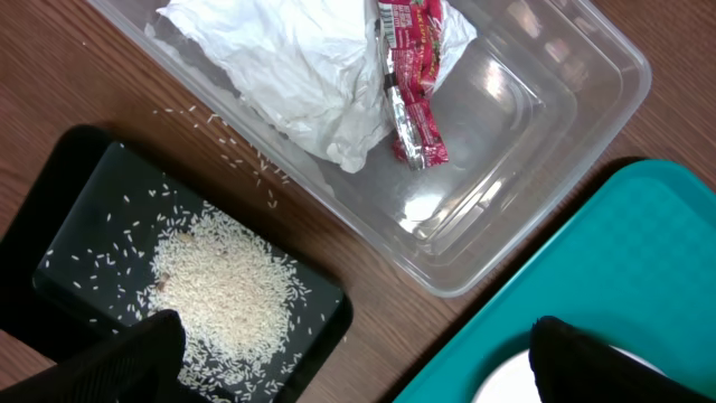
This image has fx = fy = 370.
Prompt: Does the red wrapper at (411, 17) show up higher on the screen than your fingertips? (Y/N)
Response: Y

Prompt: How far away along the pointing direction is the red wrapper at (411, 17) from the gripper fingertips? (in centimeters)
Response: 20.7

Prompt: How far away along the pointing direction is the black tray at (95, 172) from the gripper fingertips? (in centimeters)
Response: 22.5

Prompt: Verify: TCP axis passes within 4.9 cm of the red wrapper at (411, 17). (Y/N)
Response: N

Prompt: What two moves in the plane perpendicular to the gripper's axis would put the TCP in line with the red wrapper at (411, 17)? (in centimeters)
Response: right 3.6, up 7.7

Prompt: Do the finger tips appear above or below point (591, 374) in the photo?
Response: above

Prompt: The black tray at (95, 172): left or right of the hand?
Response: left

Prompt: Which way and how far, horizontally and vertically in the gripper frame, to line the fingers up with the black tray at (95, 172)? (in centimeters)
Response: left 23.2, down 4.4

